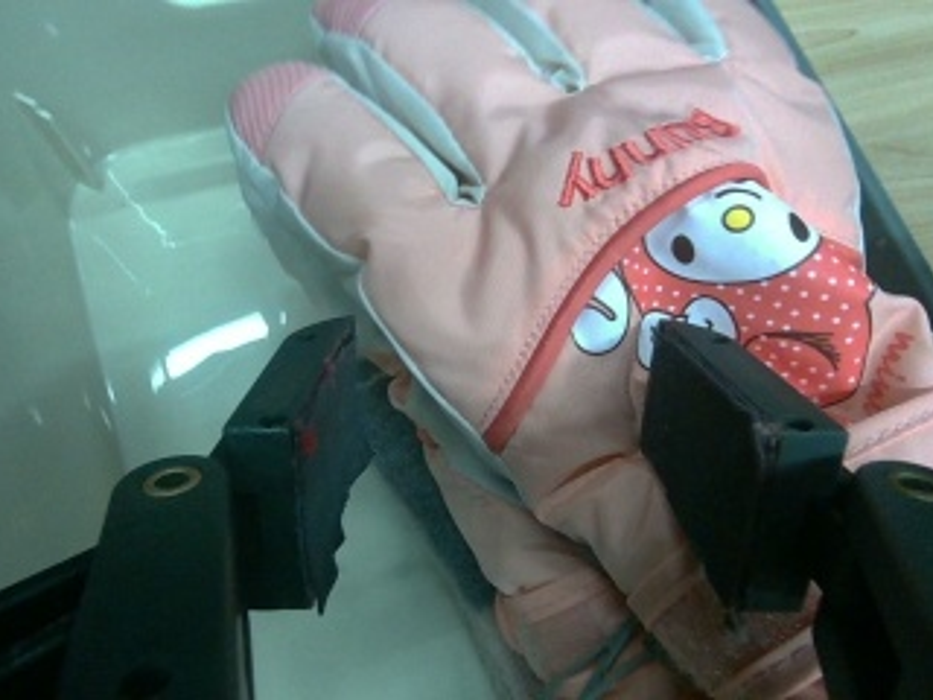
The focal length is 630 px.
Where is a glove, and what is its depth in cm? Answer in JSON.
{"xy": [552, 173], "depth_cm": 8.8}
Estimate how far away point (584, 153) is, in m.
0.088
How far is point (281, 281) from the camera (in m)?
0.198
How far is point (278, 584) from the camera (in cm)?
7.1
